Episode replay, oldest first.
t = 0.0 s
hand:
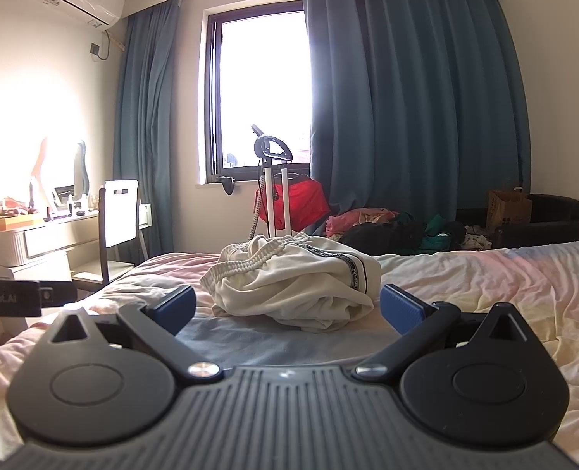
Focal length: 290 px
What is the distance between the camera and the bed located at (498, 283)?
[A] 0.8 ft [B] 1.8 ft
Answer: B
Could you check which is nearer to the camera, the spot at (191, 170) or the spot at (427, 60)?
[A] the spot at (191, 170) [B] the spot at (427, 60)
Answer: B
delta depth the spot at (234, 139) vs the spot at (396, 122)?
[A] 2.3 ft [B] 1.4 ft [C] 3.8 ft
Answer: B
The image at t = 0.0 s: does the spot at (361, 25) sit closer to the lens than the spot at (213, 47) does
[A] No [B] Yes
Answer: B
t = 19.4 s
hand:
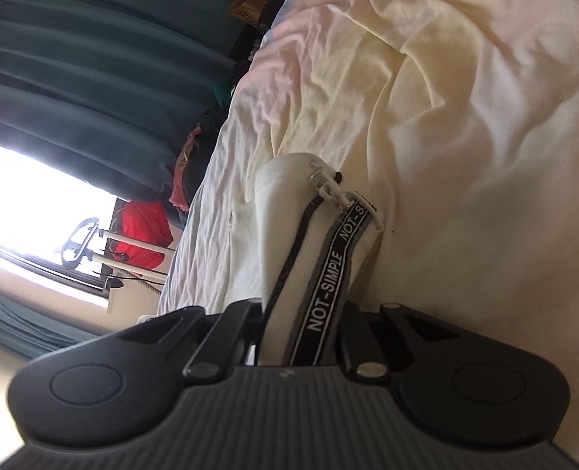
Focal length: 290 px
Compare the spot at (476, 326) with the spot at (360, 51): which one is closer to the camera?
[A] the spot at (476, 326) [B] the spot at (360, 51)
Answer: A
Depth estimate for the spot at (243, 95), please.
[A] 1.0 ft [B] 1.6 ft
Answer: B
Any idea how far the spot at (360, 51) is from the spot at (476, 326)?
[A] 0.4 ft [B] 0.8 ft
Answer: B
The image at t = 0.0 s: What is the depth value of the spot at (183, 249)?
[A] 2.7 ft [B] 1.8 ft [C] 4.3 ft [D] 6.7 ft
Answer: D
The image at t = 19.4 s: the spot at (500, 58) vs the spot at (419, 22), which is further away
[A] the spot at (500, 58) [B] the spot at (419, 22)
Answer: B
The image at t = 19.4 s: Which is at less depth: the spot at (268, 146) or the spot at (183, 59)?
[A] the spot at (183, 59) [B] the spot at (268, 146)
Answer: B
